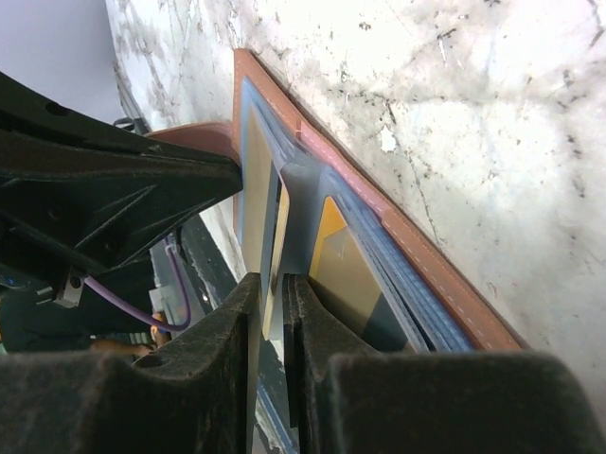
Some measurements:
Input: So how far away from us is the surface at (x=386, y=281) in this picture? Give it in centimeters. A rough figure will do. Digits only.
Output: 10
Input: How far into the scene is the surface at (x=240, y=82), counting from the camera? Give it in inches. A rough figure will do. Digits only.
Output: 7
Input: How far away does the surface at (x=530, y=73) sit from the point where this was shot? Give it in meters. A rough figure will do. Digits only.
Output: 0.07
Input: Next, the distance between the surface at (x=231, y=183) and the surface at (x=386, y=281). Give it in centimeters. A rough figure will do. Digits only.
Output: 10
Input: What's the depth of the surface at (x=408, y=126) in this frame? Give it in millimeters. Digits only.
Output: 92
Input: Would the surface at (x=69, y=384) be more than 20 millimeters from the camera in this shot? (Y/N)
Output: Y.
